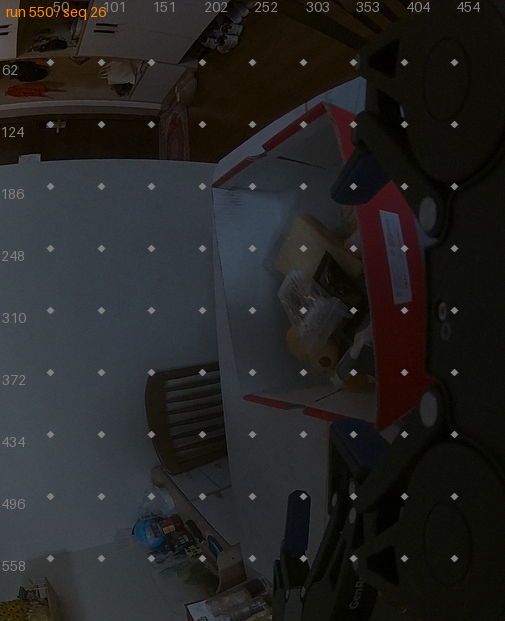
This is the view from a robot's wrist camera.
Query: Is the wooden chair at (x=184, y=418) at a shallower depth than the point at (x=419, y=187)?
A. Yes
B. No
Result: B
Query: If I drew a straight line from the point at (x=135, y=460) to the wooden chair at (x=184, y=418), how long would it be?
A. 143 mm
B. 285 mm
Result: B
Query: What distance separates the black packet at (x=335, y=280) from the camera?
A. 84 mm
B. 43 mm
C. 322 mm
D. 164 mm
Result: C
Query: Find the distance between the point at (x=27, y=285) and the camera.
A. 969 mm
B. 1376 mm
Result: A
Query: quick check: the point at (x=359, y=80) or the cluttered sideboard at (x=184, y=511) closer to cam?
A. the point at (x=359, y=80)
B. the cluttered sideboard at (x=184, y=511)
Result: A
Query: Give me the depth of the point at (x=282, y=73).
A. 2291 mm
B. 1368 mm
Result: B
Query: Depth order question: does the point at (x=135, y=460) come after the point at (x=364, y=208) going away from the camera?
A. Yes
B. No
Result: A
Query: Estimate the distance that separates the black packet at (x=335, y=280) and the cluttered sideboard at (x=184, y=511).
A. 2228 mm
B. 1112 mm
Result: B
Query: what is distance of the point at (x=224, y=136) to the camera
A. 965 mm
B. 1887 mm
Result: B
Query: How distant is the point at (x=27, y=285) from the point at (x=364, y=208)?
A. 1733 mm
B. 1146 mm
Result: B
